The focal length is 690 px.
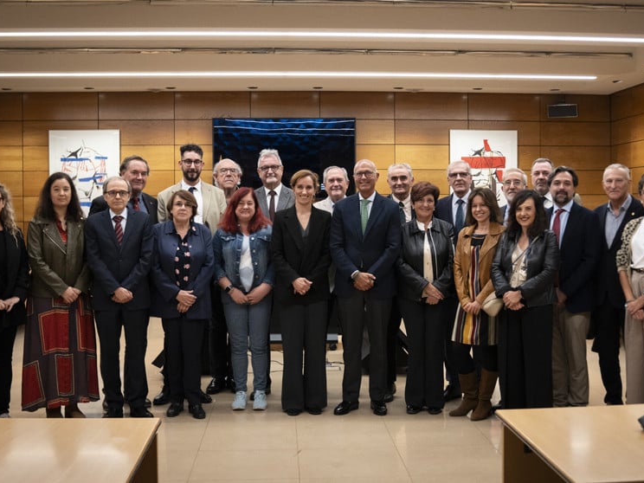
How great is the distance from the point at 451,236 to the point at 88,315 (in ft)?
8.91

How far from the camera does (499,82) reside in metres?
10.6

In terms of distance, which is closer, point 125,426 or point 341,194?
point 125,426

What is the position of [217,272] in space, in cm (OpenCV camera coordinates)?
(-79, 23, 530)

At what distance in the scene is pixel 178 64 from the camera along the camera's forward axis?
9.48 metres

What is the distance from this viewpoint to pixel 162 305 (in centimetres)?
510

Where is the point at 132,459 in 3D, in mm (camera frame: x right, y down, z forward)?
(-675, 778, 2499)

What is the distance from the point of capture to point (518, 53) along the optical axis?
896cm

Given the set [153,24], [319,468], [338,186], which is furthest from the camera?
[153,24]

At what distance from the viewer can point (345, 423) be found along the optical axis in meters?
4.98

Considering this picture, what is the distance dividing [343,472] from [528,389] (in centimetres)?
146

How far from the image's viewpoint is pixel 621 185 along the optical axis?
16.1 ft

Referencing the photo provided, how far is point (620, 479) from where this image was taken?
212 centimetres

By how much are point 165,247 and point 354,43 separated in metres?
4.53

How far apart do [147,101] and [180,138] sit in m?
0.81

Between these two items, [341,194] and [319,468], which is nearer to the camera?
[319,468]

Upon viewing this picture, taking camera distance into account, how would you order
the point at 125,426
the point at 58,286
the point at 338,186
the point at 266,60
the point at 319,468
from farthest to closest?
the point at 266,60 > the point at 338,186 > the point at 58,286 > the point at 319,468 > the point at 125,426

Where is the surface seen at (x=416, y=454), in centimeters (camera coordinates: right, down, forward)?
(59, 133, 429)

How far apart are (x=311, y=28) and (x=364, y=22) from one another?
0.59 meters

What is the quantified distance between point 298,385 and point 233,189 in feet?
6.24

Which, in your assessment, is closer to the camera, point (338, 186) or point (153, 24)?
point (338, 186)

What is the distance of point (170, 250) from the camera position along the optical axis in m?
5.10

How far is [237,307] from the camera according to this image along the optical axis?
17.4ft
